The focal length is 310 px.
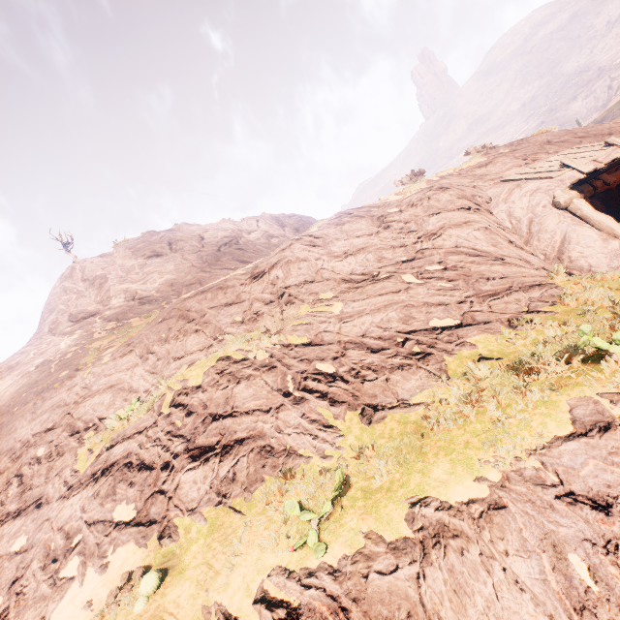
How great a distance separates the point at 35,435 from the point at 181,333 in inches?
218

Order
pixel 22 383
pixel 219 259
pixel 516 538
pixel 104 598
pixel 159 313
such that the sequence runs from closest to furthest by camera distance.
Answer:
1. pixel 516 538
2. pixel 104 598
3. pixel 159 313
4. pixel 22 383
5. pixel 219 259

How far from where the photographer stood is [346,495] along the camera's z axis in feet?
12.3

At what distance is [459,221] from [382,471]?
839 centimetres

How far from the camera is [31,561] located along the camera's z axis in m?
5.46

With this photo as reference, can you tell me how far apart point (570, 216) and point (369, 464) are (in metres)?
9.23

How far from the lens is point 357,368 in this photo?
6043 millimetres

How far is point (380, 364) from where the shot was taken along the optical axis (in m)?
5.95

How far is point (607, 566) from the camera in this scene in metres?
2.40

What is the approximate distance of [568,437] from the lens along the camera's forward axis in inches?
122

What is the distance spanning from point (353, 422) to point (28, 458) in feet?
33.2

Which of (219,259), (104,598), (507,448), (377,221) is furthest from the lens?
(219,259)

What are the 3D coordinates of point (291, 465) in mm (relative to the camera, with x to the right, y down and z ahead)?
(-290, 2384, 4754)

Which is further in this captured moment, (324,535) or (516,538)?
(324,535)

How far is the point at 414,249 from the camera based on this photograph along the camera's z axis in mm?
9523

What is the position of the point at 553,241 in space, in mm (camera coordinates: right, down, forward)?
(6687, -1874, 8508)

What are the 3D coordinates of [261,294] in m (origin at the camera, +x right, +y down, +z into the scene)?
(-1.68, -0.52, 10.67)

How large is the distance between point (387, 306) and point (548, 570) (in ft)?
17.7

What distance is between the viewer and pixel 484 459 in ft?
10.7

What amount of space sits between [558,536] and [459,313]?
14.3 ft

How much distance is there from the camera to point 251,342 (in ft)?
25.1

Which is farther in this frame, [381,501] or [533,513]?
[381,501]
